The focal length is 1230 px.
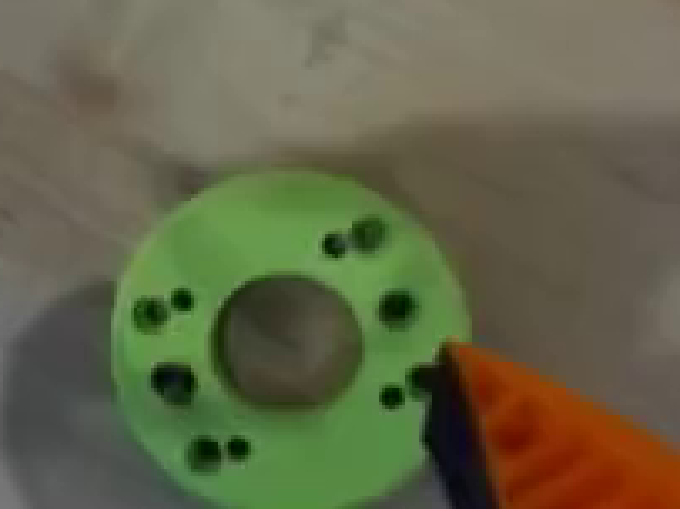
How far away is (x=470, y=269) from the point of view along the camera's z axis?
32.4 centimetres

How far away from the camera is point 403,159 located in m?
0.323

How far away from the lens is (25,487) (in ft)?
1.063

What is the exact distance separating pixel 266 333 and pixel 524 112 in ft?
0.281

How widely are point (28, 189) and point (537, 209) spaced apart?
13.2cm

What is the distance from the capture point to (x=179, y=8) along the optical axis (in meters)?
0.322

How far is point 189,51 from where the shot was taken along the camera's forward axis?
32.2cm

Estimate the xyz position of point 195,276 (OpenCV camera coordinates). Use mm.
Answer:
(-36, 5, 304)

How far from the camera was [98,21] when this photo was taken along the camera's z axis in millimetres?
322

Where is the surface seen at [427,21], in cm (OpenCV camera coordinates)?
(2.1, -5.9, 32.3)

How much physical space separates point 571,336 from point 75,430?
0.430 ft

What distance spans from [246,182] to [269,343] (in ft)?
0.145

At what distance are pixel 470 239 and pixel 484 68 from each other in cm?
4.3

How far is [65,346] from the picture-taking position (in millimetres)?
323

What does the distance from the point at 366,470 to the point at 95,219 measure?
9.7 cm

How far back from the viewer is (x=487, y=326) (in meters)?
0.324

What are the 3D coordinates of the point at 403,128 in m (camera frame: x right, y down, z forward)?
(0.015, -0.032, 0.323)

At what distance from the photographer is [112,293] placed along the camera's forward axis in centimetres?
32.3
